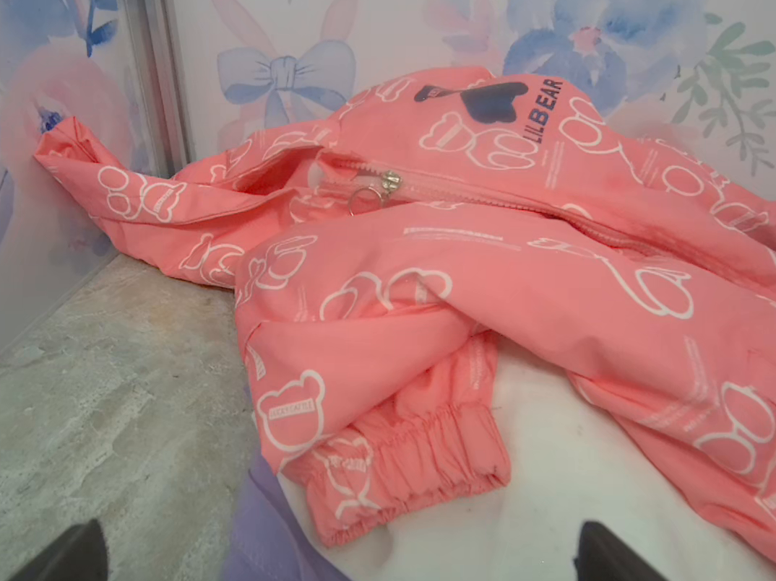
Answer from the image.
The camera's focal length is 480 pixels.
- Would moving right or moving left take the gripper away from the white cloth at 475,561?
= left
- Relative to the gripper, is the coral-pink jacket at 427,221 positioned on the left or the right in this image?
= right
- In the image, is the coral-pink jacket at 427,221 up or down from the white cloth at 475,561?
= up
